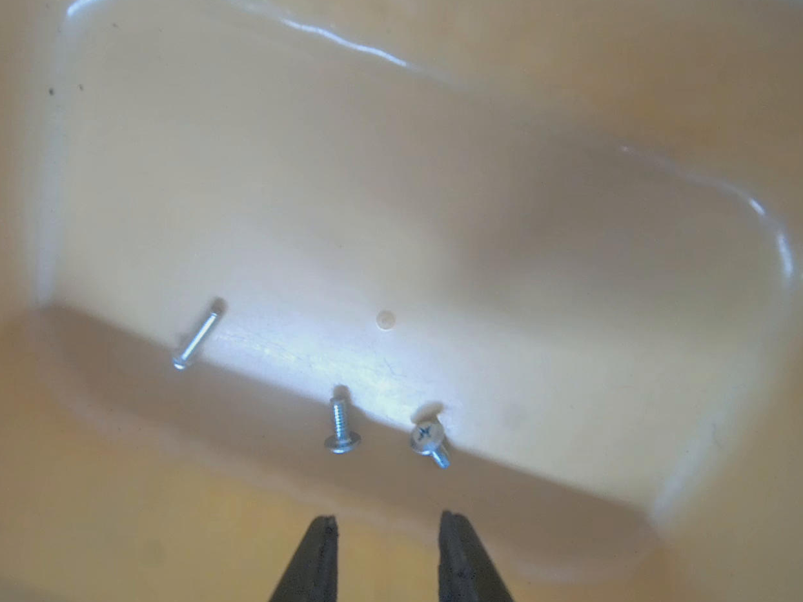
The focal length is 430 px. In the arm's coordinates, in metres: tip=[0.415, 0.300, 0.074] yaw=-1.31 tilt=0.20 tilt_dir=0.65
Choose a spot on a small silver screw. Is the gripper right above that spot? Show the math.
Small silver screw: pixel (344, 440)
Going straight down, the gripper lands at: (403, 401)
Error right in the image ≈ -0.019 m
Error up in the image ≈ -0.014 m
Image right, in the arm's axes = (cos(yaw), sin(yaw)) = (cos(-1.31), sin(-1.31)) = (0.258, -0.966)
Image up, in the arm's axes = (-sin(yaw), cos(yaw)) = (0.966, 0.258)
Move = error right × image right + error up × image up = -0.019 × (0.258, -0.966) + (-0.014) × (0.966, 0.258) = (-0.018, 0.015) m
New position = tip + move = (0.415, 0.300) + (-0.018, 0.015) = (0.397, 0.315) m
Distance to move = √((-0.018)² + 0.015²) = 0.023 m
Lined up (within 0.02 m)? 0.023 ≥ 0.02, so no
